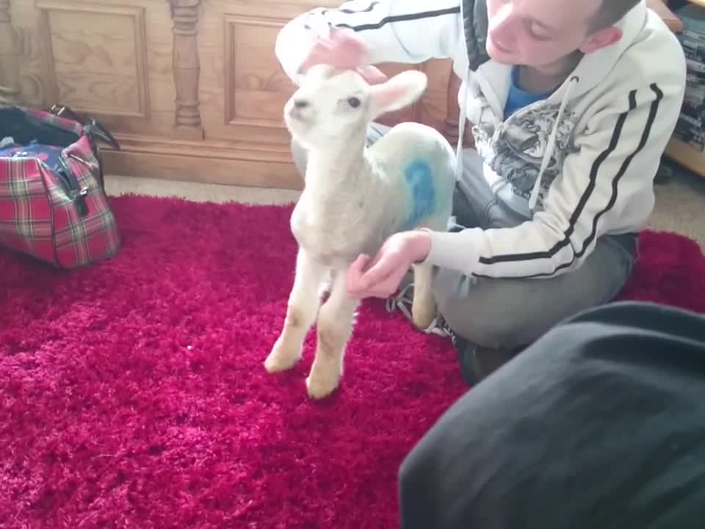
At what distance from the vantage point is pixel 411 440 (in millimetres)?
1091

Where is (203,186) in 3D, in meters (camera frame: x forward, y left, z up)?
(1.80, 0.35, 0.19)

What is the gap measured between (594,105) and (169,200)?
3.19 feet

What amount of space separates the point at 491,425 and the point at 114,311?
3.34ft

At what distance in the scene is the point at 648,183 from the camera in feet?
3.59

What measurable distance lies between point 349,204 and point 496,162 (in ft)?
1.13

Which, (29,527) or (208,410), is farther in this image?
(208,410)

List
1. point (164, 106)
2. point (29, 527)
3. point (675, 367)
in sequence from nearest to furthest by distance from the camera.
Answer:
point (675, 367), point (29, 527), point (164, 106)

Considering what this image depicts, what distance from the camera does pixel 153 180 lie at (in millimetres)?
1803

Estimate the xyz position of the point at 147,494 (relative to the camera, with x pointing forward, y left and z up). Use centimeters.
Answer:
(98, 26, -30)

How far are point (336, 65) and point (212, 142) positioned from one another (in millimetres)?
809

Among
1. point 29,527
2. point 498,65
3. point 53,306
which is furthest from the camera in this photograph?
point 53,306

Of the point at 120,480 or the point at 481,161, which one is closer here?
the point at 120,480

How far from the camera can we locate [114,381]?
1155 millimetres

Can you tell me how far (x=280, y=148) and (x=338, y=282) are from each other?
0.78 m

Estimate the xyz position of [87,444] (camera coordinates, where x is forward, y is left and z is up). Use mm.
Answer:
(1041, 363, -247)

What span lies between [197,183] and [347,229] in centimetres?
89

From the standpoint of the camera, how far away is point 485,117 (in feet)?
3.99

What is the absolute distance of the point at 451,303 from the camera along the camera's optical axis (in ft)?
3.80

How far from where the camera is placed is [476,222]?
53.2 inches

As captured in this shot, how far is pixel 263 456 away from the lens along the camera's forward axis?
1046mm

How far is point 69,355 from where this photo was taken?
120 centimetres

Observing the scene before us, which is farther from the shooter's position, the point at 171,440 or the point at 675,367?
the point at 171,440
